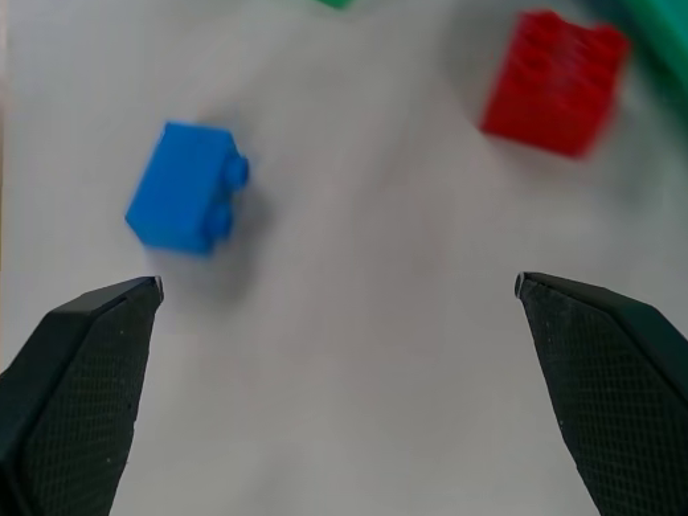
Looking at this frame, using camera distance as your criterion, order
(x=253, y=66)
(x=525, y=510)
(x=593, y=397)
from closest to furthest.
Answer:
(x=593, y=397), (x=525, y=510), (x=253, y=66)

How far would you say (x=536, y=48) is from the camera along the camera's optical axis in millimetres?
146

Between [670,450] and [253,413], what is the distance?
88 millimetres

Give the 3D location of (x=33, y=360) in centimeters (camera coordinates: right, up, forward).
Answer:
(-3.9, -1.3, 6.4)

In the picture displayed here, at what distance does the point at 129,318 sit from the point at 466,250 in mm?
91

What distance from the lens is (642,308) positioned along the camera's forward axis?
77 millimetres

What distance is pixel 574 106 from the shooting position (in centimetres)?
14.0

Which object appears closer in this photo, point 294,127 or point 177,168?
point 177,168

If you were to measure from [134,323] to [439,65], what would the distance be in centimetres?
12.9

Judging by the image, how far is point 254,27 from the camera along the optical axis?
17.9 cm

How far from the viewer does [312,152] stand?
158mm

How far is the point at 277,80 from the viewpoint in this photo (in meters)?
0.169

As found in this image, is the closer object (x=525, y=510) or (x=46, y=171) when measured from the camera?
(x=525, y=510)

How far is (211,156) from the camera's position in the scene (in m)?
0.134

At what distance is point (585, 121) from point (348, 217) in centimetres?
6.8

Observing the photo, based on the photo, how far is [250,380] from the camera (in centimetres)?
13.0

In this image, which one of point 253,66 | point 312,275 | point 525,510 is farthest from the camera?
point 253,66

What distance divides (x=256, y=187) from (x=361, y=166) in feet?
0.104

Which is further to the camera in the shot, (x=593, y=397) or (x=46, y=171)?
(x=46, y=171)

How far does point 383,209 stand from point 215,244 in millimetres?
48

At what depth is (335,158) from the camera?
0.157 metres

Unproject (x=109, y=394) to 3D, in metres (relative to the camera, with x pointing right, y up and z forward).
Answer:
(-0.034, -0.020, 0.075)

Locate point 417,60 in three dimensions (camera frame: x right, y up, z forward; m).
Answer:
(0.024, 0.065, 0.171)
